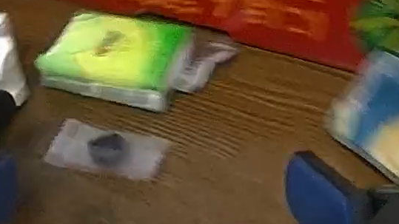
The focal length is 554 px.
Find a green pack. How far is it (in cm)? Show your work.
Position in the image: (115, 59)
Edge pixels: (54, 41), (182, 72)
Size in the image = sqrt((182 - 54)^2 + (72 - 41)^2) = 132 px
Physical size: about 6.7 cm
Depth = focal length * physical size / size in the image = 554 * 6.7 / 132 = 28.1 cm
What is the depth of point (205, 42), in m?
0.296
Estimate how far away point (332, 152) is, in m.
0.229
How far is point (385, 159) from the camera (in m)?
0.206
